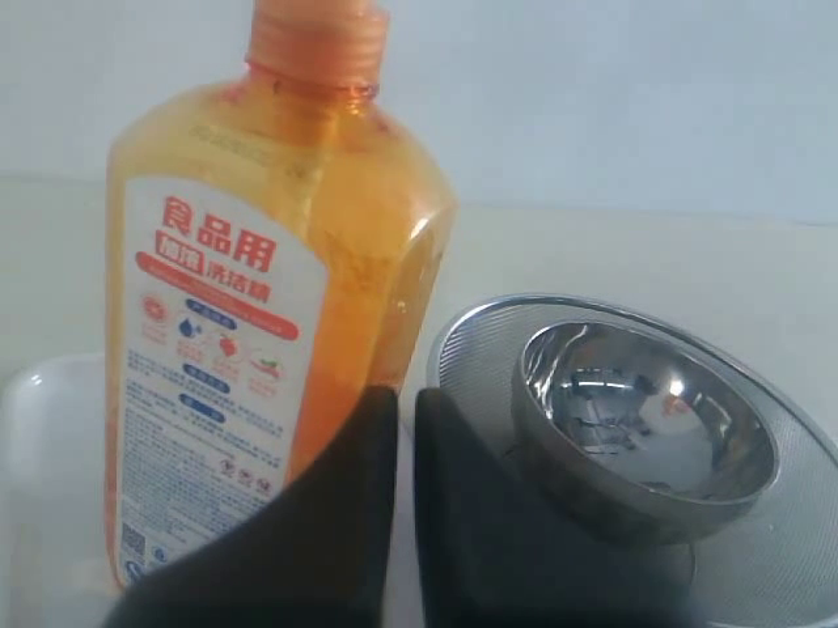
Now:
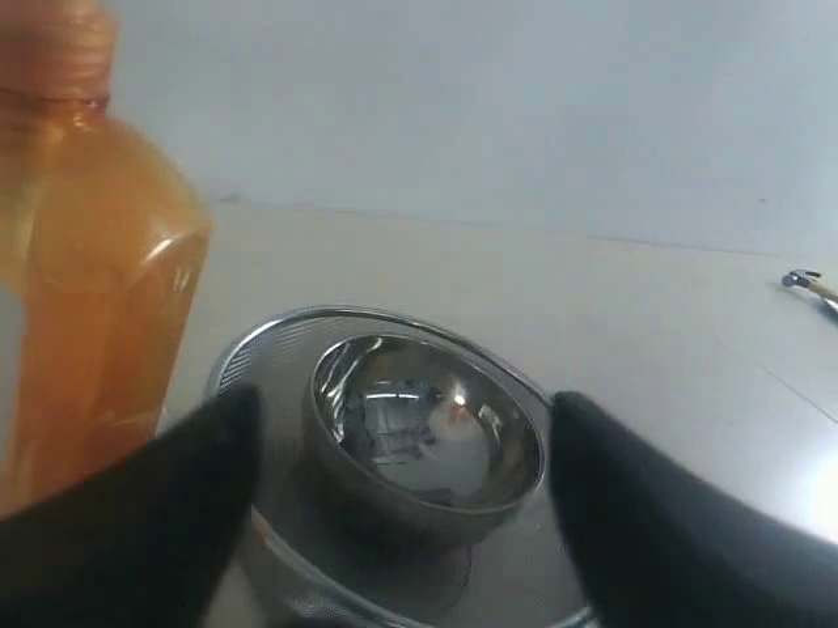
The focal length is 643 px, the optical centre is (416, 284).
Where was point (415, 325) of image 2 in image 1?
[622, 313]
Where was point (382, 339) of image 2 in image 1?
[588, 326]
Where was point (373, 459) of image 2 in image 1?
[584, 447]
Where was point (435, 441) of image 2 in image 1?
[649, 433]
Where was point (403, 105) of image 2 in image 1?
[591, 94]
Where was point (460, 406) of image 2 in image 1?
[675, 397]
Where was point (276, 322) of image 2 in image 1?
[483, 307]
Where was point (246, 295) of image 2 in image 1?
[442, 288]
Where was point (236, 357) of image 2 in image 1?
[449, 340]
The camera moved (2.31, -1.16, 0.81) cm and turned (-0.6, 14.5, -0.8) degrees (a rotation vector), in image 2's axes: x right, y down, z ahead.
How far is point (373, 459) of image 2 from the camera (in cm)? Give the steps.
Match in image 1: (584, 447)
Lens distortion: small
Without the rotation = (584, 447) rotated by (0.6, -14.5, 0.8) degrees = (415, 436)
Parallax in x = 415 - 373 = 42 px
Pixels from centre = 415 - 416 = -1 px
Depth = (focal length * move right - pixels from centre * move ahead) / parallax = (643 * 2.31 - (-1) * 0.81) / 42 = (1485.33 - (-0.81)) / 42 = 1486.14 / 42 = 35.4 cm
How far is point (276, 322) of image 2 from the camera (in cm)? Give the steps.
Match in image 1: (483, 307)
Lens distortion: small
Without the rotation = (483, 307) rotated by (0.6, -14.5, 0.8) degrees = (319, 300)
Parallax in x = 319 - 276 = 43 px
Pixels from centre = 319 - 416 = -97 px
Depth = (focal length * move right - pixels from centre * move ahead) / parallax = (643 * 2.31 - (-97) * 0.81) / 43 = (1485.33 - (-78.57)) / 43 = 1563.9 / 43 = 36.4 cm
